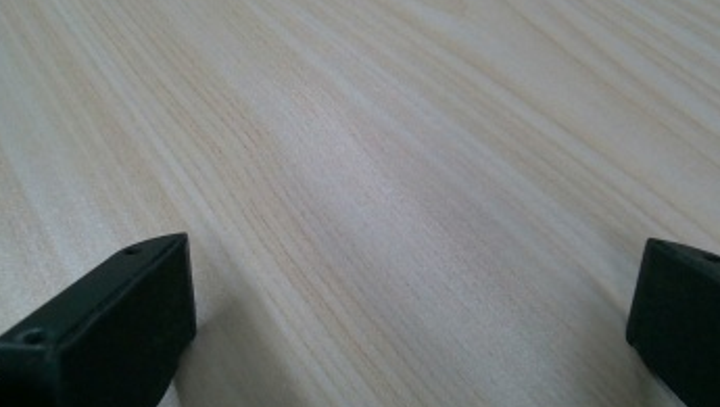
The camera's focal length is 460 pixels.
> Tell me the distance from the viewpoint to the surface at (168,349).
0.075m
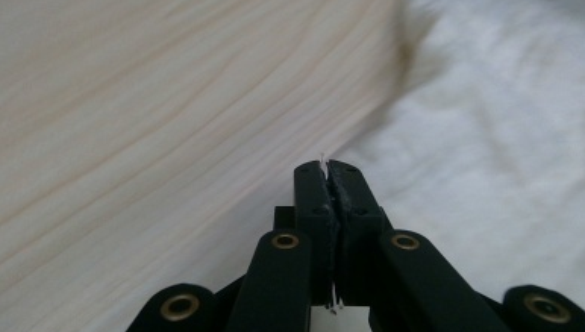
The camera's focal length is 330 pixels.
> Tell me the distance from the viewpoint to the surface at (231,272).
0.121m
